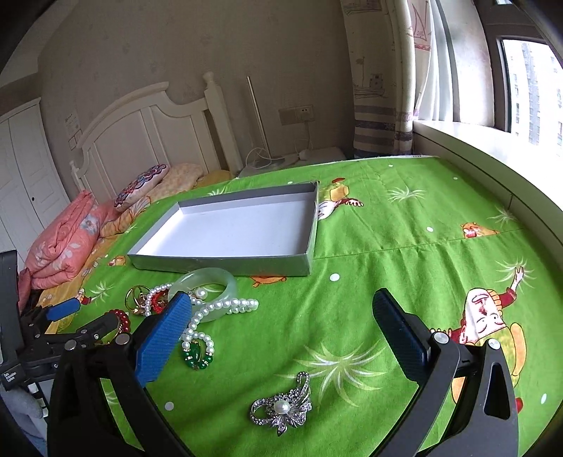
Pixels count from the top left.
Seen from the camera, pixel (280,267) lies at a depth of 8.8 inches.
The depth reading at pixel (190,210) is 16.4 inches.
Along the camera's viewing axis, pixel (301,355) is 6.1 inches out.
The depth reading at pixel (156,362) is 2.6 inches.
